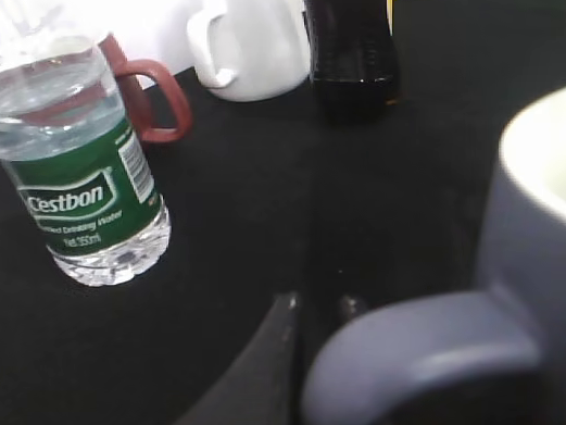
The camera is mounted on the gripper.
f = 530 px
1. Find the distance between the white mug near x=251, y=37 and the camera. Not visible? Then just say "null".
0.396 meters.
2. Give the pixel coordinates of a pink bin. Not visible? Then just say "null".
null
